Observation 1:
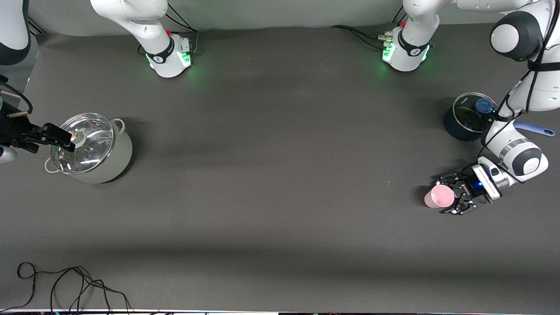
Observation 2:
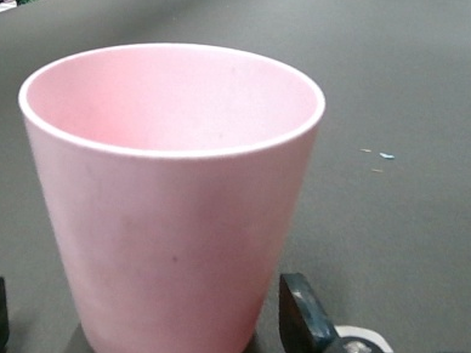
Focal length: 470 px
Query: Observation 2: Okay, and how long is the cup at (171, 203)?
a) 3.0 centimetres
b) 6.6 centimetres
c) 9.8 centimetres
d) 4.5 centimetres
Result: c
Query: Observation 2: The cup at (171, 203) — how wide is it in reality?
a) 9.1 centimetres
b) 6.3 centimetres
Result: b
